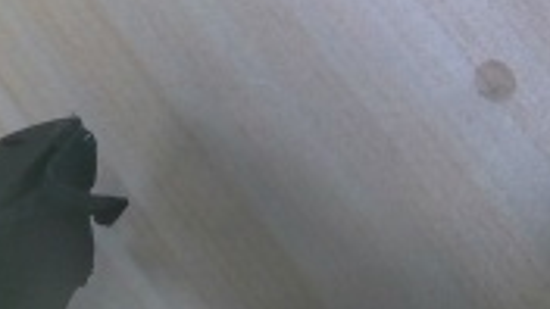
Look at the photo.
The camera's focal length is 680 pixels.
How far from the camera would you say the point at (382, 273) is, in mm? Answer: 107 mm
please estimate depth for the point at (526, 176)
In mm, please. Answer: 104 mm
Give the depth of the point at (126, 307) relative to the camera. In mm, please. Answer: 113 mm
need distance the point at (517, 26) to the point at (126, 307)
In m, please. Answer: 0.077 m
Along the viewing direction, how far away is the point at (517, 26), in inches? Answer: 4.2 in
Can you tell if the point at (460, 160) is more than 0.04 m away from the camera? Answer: yes
